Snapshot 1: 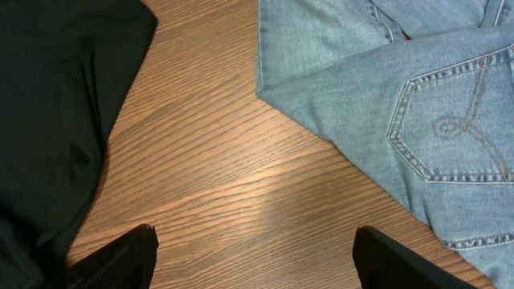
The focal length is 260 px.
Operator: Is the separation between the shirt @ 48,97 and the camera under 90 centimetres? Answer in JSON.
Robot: {"value": true}
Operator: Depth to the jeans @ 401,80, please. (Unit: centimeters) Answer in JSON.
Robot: {"value_cm": 27.7}
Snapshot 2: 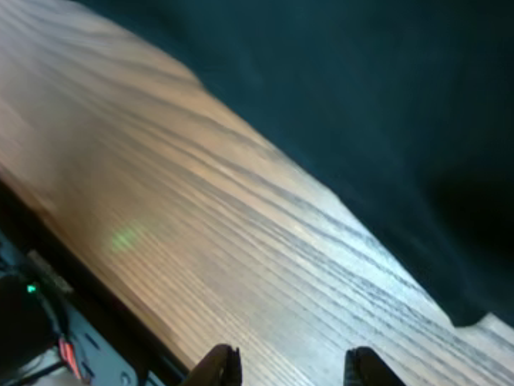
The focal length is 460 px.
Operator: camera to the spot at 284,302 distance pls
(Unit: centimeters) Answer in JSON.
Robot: {"value_cm": 22.6}
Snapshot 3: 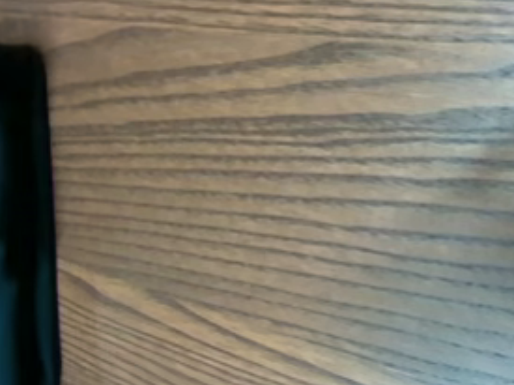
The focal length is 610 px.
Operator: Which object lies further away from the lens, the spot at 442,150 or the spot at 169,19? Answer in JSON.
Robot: {"value": "spot at 169,19"}
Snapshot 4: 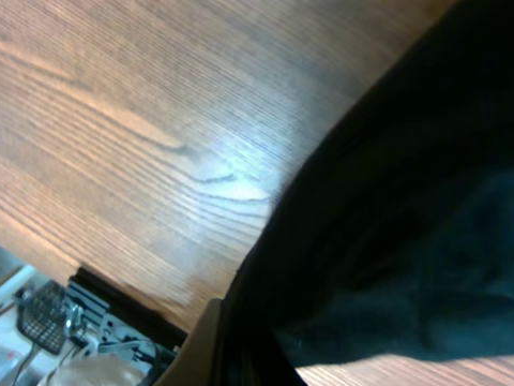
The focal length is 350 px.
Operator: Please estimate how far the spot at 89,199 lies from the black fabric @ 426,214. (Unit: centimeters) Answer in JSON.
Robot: {"value_cm": 26.3}
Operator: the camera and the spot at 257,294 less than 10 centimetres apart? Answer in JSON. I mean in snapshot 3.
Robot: {"value": false}
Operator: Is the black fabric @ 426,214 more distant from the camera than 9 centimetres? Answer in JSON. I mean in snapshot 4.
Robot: {"value": true}
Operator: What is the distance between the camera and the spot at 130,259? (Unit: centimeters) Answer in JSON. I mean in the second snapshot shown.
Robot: {"value_cm": 30.2}
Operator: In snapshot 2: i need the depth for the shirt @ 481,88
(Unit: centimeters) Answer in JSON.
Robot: {"value_cm": 13.5}
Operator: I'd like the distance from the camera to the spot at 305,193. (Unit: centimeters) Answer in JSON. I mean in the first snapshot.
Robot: {"value_cm": 30.4}
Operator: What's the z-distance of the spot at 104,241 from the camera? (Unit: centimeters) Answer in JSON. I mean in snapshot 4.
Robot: {"value_cm": 32.2}
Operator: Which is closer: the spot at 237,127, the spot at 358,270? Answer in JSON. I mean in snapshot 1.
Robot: {"value": "spot at 358,270"}
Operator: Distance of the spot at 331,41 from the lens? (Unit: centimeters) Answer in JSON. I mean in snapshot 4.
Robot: {"value_cm": 18.0}
